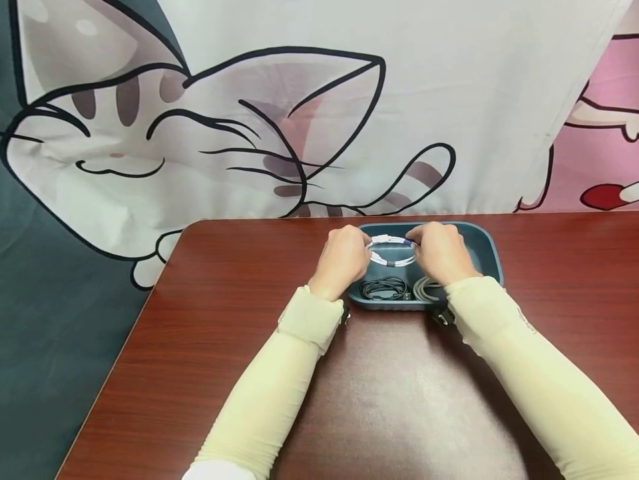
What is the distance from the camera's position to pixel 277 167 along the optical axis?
537 mm

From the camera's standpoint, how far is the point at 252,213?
67.1 centimetres

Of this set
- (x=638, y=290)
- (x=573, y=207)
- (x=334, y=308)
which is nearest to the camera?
(x=334, y=308)

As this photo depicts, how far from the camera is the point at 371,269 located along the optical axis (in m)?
0.553

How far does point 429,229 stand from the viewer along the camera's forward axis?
399 mm

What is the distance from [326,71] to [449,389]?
490 mm

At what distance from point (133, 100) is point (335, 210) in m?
0.364

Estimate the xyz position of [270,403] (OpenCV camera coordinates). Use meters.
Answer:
(-0.049, 0.185, 0.323)

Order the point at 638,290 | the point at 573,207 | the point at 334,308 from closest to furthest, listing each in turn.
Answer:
the point at 334,308 < the point at 638,290 < the point at 573,207

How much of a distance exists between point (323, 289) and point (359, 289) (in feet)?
0.531

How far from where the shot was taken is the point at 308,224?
0.673 metres

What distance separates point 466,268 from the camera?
14.07 inches

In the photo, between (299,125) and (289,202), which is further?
(289,202)

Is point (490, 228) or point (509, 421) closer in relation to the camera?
point (509, 421)

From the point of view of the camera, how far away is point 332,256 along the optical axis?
402 mm

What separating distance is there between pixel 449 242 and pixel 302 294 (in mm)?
197

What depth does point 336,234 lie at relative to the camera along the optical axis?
422 mm

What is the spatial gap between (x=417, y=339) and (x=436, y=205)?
0.285 m

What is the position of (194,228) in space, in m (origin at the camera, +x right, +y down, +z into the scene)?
(-0.270, -0.028, 0.710)

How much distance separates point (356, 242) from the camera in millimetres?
413

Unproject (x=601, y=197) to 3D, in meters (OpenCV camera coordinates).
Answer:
(0.508, -0.085, 0.510)

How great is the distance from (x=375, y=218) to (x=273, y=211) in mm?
212
